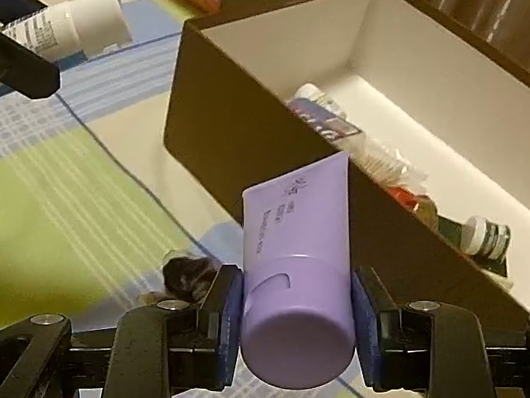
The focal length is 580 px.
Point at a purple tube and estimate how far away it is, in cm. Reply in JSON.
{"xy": [297, 334], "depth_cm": 10.9}
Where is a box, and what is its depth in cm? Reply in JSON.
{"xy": [503, 149], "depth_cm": 52.0}
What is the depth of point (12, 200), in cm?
37.4
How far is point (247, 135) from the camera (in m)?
0.38
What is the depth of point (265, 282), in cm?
11.7
